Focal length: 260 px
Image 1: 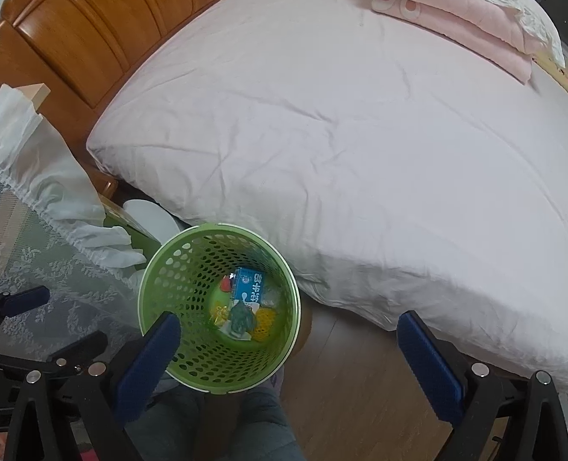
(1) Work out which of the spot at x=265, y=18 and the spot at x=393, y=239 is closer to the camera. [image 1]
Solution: The spot at x=393, y=239
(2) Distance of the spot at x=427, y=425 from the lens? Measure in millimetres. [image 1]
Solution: 692 mm
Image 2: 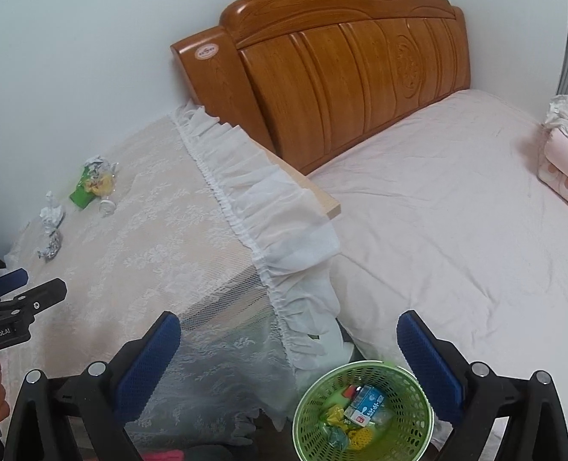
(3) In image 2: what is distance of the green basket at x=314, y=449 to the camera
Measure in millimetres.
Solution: 403 mm
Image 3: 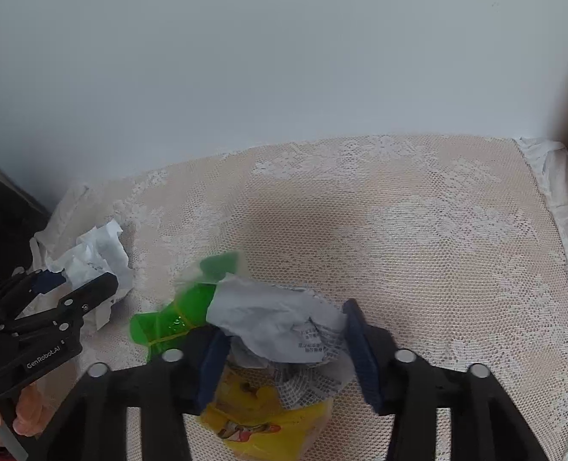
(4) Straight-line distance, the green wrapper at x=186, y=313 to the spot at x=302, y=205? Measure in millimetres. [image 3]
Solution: 116 mm
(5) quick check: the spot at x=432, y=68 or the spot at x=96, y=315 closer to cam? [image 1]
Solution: The spot at x=96, y=315
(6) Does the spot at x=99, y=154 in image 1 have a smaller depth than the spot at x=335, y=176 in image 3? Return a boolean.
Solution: False
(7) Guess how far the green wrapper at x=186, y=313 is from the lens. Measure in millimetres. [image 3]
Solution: 126 mm
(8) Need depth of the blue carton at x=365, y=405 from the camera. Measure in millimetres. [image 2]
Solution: 541 mm
